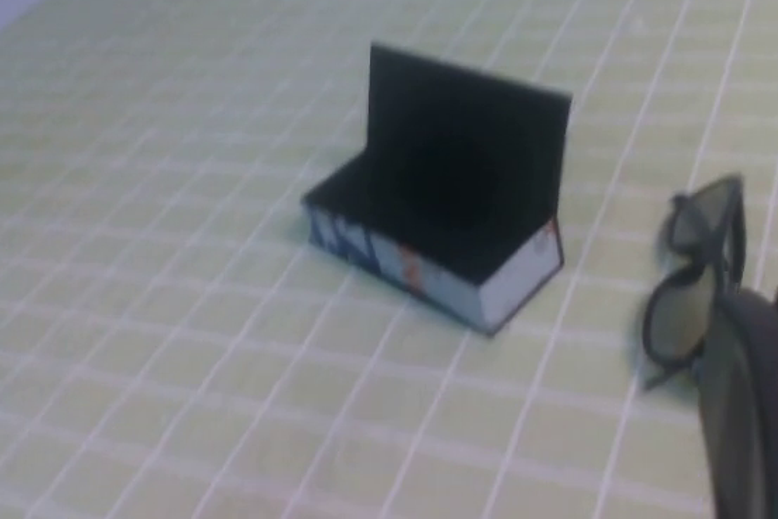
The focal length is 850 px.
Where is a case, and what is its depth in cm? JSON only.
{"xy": [443, 189], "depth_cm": 51.7}
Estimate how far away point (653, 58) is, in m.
0.659
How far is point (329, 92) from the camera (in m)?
0.750
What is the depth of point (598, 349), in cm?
45.5
